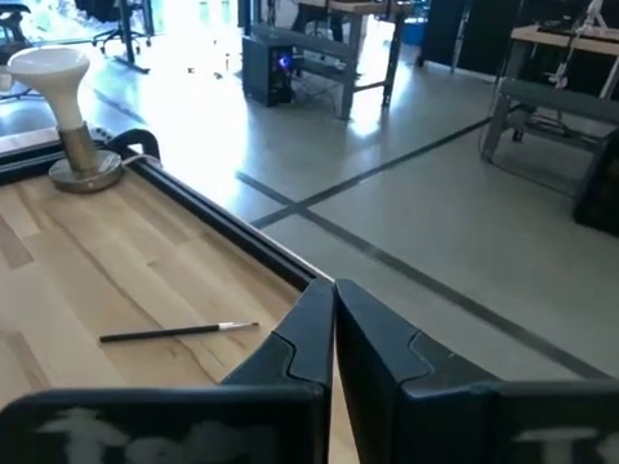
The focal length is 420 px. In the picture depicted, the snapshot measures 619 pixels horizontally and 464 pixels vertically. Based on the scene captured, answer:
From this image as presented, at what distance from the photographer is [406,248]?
6.414 feet

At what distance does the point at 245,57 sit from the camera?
3.456 meters

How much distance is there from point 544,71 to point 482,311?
163.5cm

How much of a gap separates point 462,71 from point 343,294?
513.1cm

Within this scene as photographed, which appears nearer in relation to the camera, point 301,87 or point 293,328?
point 293,328

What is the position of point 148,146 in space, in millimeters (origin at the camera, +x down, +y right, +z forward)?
(-142, -265, 683)

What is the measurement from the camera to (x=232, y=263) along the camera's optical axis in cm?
46.5

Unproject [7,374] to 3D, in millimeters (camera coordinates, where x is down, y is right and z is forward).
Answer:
(115, -244, 331)

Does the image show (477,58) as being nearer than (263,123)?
No

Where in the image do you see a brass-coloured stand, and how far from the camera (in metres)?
(80, 151), 0.566 metres

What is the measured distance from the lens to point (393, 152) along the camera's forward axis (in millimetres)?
2835

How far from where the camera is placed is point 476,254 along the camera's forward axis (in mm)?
1942

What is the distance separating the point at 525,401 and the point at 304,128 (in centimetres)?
315.7

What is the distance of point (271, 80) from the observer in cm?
334.7

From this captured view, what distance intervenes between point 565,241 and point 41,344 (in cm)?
227.9

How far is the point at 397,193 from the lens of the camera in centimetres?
236.8

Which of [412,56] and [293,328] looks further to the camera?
[412,56]

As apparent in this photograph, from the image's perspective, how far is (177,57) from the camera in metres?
4.429
